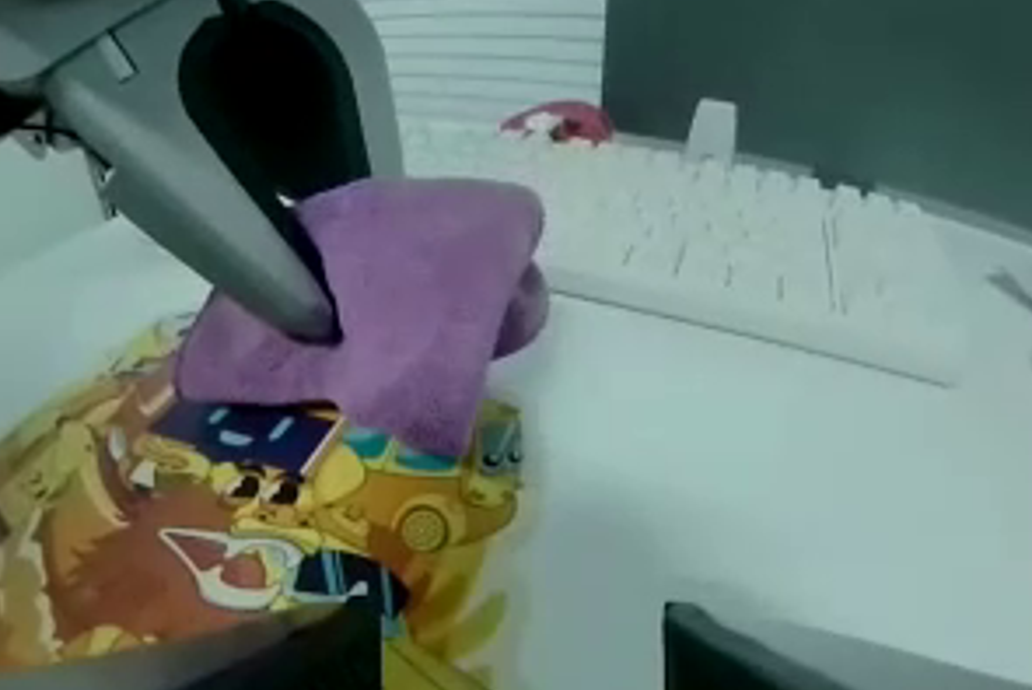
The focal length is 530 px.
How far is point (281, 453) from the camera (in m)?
0.176
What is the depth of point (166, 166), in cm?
10.9
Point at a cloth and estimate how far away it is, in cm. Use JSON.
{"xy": [393, 288], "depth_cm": 12.4}
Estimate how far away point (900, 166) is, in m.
0.359
